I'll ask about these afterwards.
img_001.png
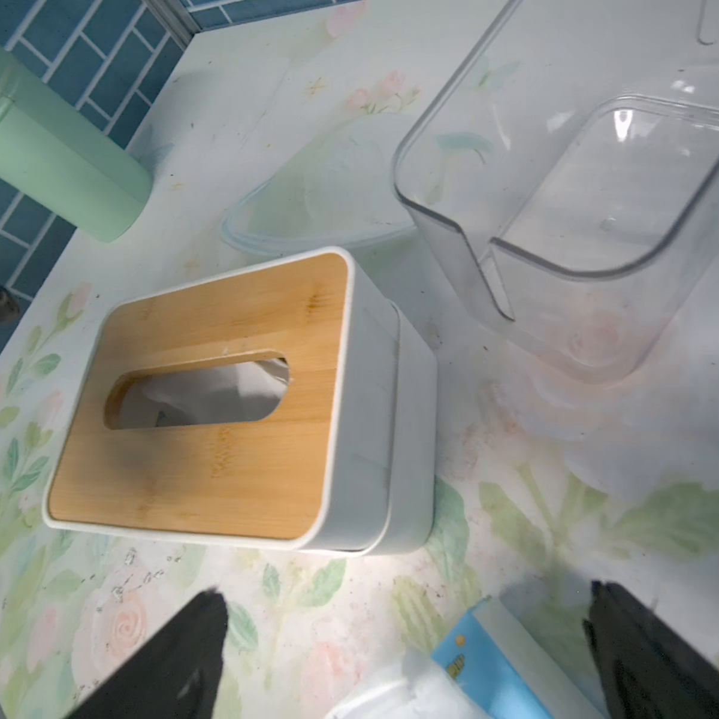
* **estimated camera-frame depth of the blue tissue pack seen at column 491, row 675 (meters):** 0.140
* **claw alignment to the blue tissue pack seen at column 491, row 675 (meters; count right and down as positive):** 0.032, 0.062
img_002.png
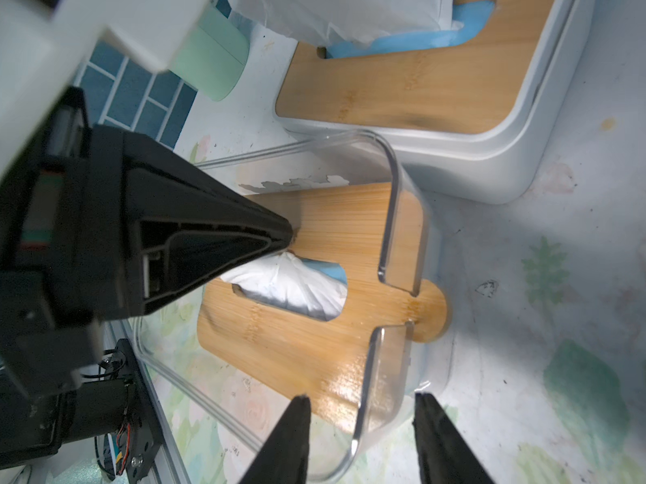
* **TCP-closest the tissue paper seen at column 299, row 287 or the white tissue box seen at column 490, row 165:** tissue paper
